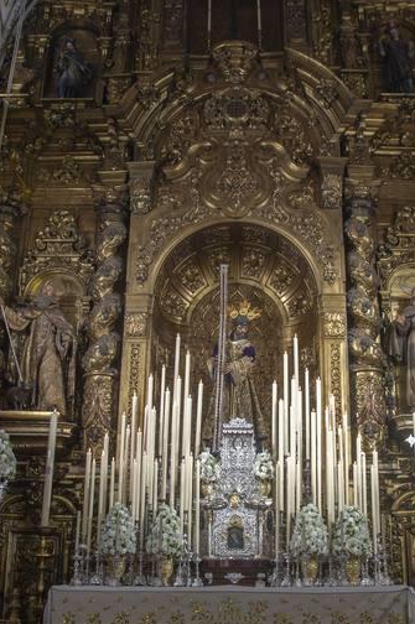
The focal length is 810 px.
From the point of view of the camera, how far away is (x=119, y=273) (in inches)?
471

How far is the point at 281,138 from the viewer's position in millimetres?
12909

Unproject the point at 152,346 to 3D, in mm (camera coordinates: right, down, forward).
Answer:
(-782, 497, 11666)

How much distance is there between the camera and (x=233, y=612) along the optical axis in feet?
22.2

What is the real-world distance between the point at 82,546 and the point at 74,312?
4.46 metres

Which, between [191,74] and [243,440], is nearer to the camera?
[243,440]

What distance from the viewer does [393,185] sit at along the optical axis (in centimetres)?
1277

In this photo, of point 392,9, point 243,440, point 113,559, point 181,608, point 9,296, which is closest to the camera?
point 181,608

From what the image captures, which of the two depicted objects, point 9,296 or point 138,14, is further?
point 138,14

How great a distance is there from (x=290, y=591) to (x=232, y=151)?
7.76 metres

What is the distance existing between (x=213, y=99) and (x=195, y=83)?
387 millimetres

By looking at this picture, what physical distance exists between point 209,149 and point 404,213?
126 inches

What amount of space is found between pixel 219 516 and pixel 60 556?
2.44 m

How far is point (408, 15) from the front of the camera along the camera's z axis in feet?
46.3

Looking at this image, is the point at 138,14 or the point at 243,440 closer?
the point at 243,440

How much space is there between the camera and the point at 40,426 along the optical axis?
36.3ft

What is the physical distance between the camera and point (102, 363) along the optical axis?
11412 mm

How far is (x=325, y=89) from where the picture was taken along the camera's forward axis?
12.8 m

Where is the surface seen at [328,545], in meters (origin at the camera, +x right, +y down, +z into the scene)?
(1.30, 2.51, 8.50)

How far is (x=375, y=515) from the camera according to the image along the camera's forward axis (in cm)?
787

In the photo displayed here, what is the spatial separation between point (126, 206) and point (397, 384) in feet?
16.0

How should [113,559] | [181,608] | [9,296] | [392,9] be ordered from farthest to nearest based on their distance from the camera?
[392,9] → [9,296] → [113,559] → [181,608]

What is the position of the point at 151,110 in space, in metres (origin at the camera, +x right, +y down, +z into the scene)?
(-0.86, -3.12, 12.80)
